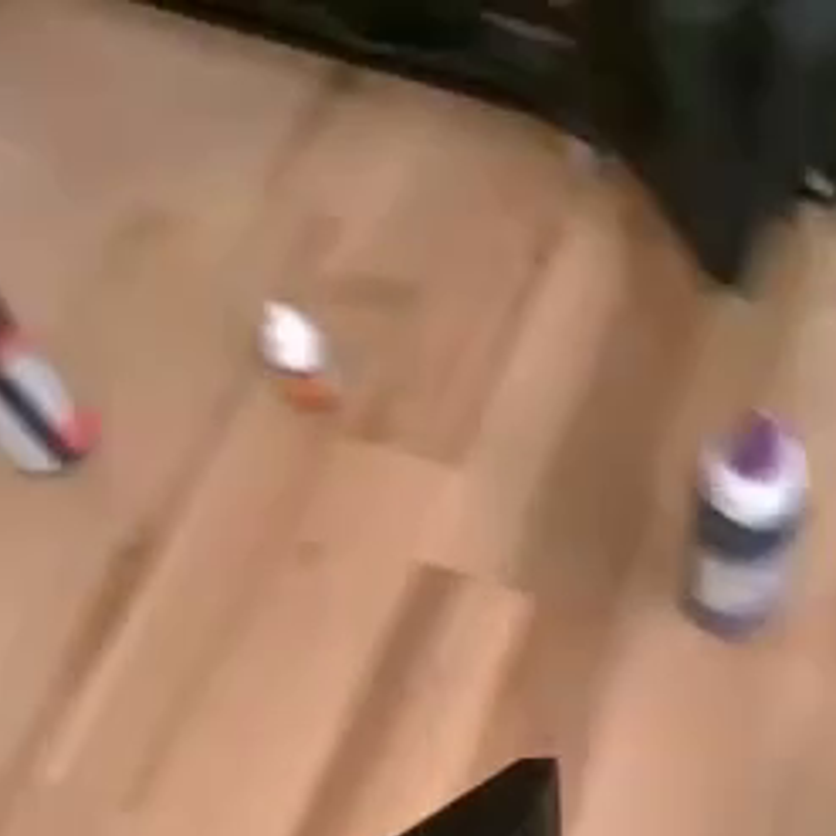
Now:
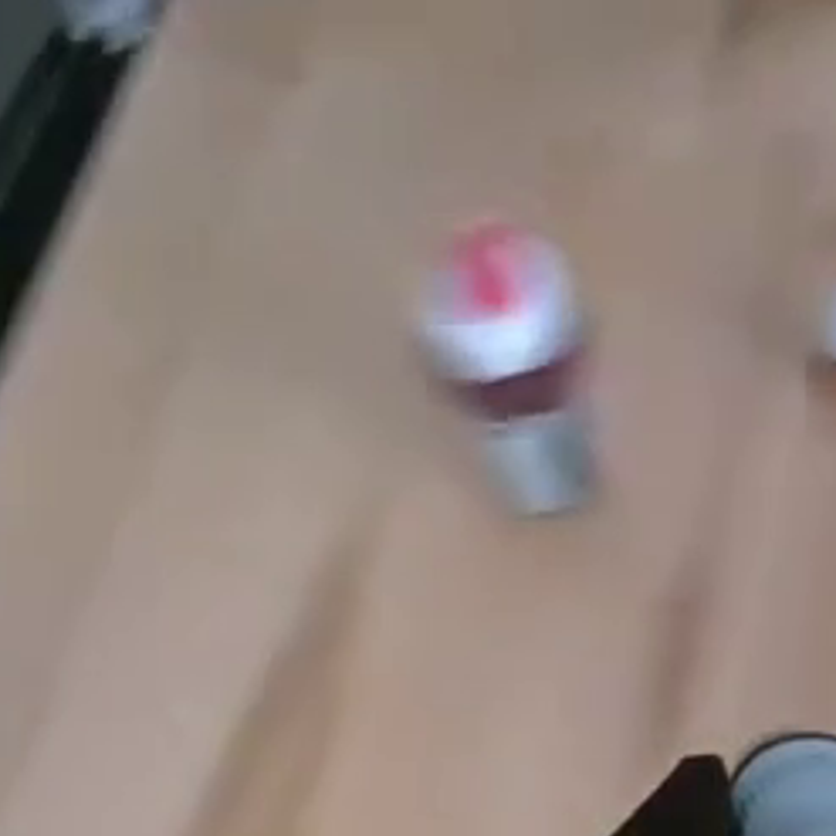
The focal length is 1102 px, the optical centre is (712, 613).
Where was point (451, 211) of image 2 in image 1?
[34, 250]
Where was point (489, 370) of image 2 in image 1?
out of view
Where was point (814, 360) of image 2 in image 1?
[289, 380]
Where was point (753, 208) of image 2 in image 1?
[272, 267]
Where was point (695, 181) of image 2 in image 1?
[233, 244]
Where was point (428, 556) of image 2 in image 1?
out of view
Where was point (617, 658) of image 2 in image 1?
[68, 585]
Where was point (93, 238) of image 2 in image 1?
out of view
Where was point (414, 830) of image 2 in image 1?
out of view
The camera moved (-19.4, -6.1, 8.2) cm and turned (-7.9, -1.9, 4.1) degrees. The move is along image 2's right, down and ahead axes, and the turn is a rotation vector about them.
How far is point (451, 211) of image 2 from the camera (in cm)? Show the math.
In image 1: (34, 250)
Lens distortion: too large to triangulate
Depth by eye ~ 35.4 cm
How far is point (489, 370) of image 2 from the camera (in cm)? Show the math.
In image 1: out of view, so can't triangulate
Depth by eye ~ 23.9 cm
